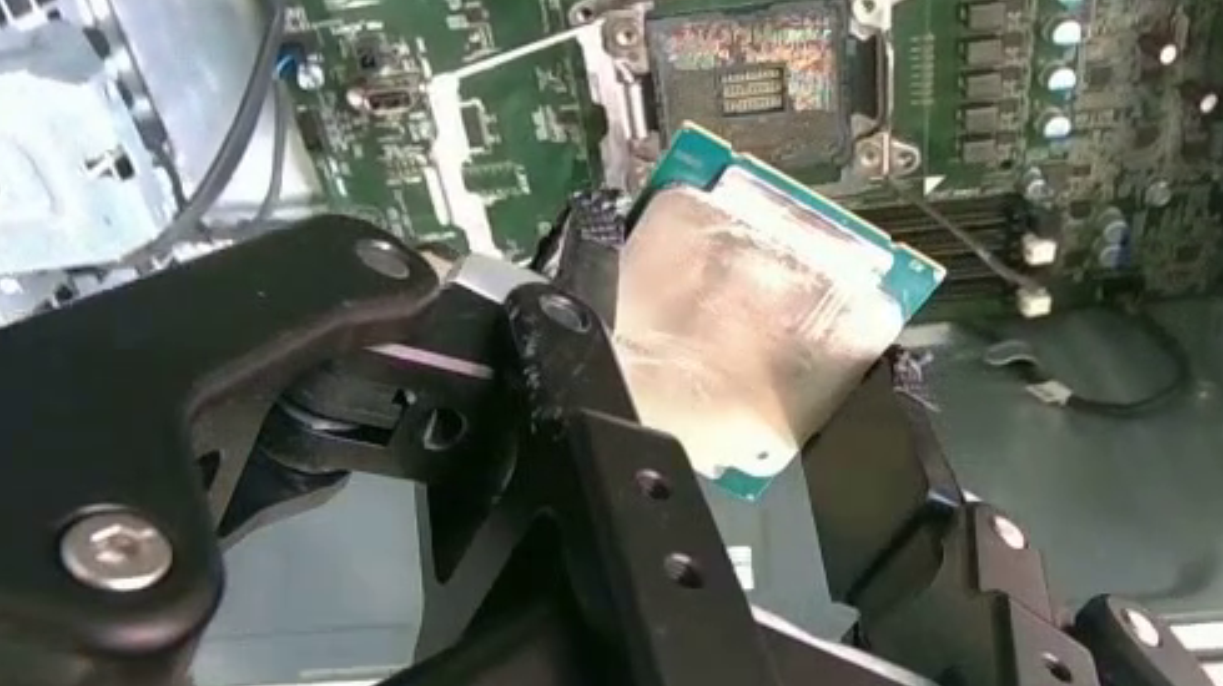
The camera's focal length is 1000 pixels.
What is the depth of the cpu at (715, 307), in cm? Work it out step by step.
Physical size ~ 4.1 cm
Endpoints: (620, 252), (850, 386)
Size in the image = sqrt((850 - 620)**2 + (386 - 252)**2) = 266 px
Depth = focal length * physical size / size in the image = 1000 * 4.1 / 266 = 15.4 cm
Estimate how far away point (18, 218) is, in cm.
24.3
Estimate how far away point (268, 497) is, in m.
0.096
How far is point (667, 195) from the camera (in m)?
0.133
